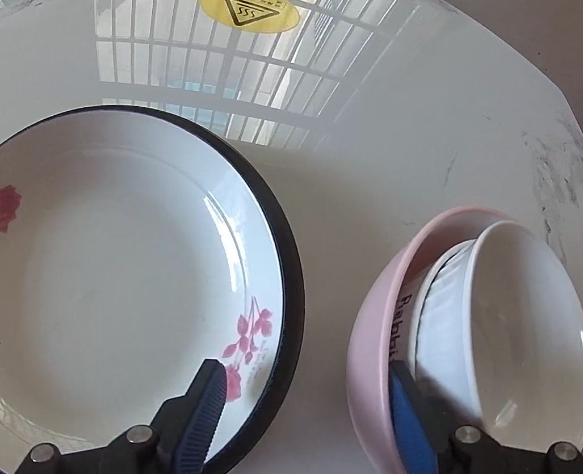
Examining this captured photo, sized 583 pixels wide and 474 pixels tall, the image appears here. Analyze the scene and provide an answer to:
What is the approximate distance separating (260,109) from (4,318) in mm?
201

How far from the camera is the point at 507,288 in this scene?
151mm

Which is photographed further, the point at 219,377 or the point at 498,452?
the point at 219,377

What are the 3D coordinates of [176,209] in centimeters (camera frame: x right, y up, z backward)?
(-5.6, 1.4, -16.3)

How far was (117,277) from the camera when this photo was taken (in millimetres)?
147

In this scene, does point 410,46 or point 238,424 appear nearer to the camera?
point 238,424

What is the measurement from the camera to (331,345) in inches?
7.24

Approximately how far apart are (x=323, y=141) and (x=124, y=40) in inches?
7.06

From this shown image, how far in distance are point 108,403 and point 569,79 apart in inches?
73.65

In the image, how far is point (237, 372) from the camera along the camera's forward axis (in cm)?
13.3

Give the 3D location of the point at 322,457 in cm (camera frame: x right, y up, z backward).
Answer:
(1.6, -11.6, -15.7)

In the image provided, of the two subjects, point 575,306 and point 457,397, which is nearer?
point 457,397

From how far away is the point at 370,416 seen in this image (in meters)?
0.099

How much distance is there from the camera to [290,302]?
0.144 meters

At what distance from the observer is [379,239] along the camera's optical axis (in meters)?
0.221

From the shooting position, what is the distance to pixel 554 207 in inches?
13.33

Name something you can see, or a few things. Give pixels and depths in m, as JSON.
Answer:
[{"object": "white marble table", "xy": [365, 118], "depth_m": 0.263}, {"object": "black-rimmed plate", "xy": [288, 272], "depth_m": 0.147}, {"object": "pink bowl", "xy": [373, 340], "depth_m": 0.107}, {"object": "yellow warning sticker", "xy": [250, 8], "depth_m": 0.280}, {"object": "white rose-printed plate", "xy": [104, 277], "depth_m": 0.145}, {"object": "white ribbed bowl", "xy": [519, 323], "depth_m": 0.151}]

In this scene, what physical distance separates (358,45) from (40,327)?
34.6 centimetres
